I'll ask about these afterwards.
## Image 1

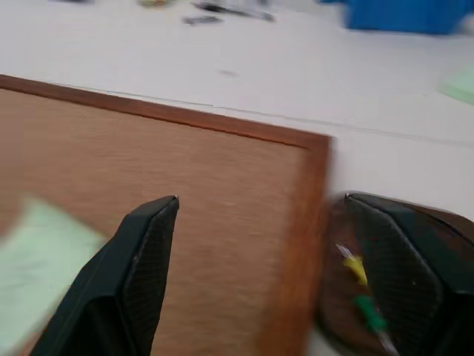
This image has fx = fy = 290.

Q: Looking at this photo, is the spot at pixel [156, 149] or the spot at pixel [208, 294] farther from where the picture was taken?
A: The spot at pixel [156, 149].
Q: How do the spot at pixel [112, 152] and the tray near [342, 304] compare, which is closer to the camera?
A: The tray near [342, 304].
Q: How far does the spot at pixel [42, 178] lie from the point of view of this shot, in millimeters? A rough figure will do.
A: Approximately 182 mm.
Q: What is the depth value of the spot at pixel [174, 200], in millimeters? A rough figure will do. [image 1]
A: Approximately 102 mm.
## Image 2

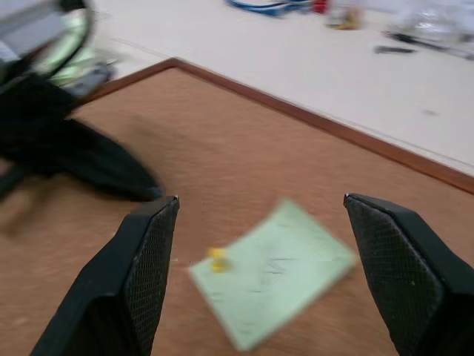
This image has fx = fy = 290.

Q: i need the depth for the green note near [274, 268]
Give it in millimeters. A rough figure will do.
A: Approximately 159 mm.
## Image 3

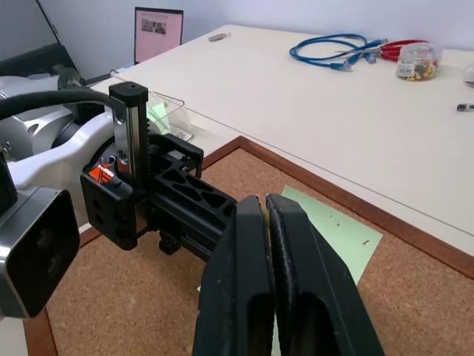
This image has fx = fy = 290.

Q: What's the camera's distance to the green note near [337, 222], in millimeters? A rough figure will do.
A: Approximately 262 mm.
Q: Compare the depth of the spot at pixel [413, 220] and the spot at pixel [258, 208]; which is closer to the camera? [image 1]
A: The spot at pixel [413, 220].
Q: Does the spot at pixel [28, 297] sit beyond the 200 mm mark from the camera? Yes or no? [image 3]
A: No.
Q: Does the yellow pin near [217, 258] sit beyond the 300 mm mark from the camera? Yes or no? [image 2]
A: No.
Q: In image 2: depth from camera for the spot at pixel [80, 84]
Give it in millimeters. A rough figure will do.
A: Approximately 194 mm.
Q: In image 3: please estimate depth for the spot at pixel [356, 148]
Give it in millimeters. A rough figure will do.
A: Approximately 350 mm.
